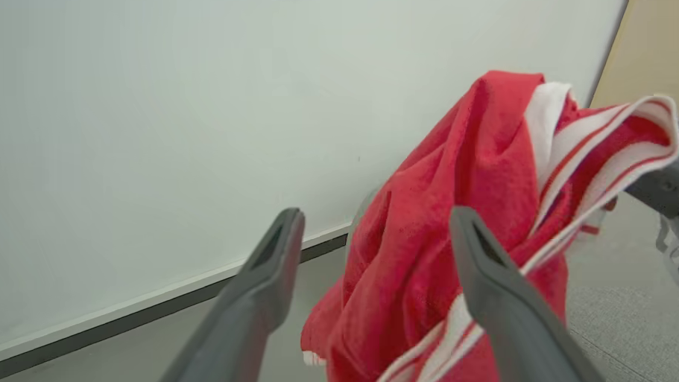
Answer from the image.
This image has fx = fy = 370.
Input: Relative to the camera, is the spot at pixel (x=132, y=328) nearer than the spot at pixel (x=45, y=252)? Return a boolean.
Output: False
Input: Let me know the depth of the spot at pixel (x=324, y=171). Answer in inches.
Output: Approximately 33.6 in.
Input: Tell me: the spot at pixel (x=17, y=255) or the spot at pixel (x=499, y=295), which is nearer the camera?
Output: The spot at pixel (x=499, y=295).
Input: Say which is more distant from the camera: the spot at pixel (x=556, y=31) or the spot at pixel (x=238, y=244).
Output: The spot at pixel (x=556, y=31).
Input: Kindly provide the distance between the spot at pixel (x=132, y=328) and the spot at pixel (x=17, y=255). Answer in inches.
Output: Approximately 9.7 in.
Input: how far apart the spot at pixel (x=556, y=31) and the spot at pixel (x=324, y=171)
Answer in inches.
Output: Approximately 37.8 in.
